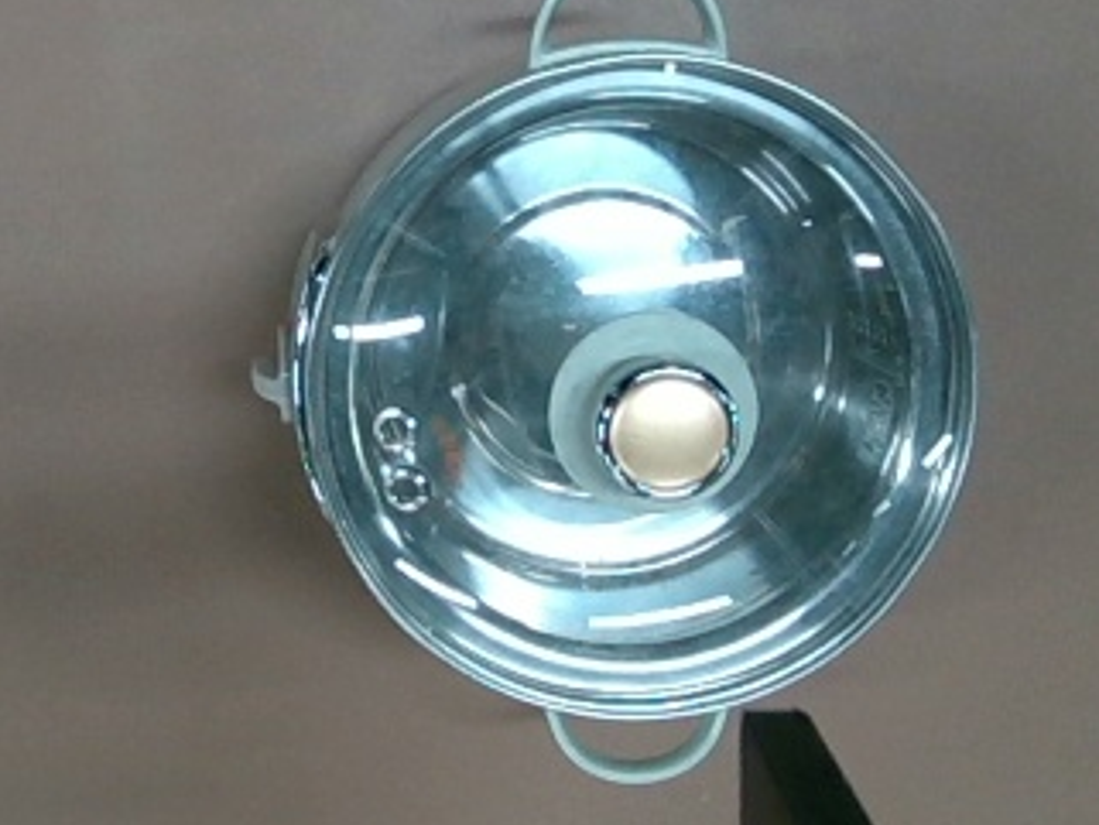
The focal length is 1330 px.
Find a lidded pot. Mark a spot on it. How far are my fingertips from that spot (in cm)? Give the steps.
Where the fingertips would meet: at (352, 737), depth ≈ 16.4 cm
Lidded pot: at (641, 426), depth ≈ 41.6 cm
Ahead = object depth - fingertip depth = 41.6 - 16.4 = 25.2 cm
Right of the fingertips ≈ 7.4 cm
Down from the fingertips ≈ -0.6 cm
Distance = sqrt(ahead^2 + right^2 + down^2) = sqrt(25.2^2 + 7.4^2 + (-0.6)^2) = 26.3 cm
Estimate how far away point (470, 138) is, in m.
0.467
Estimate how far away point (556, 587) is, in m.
0.525
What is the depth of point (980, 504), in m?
0.606
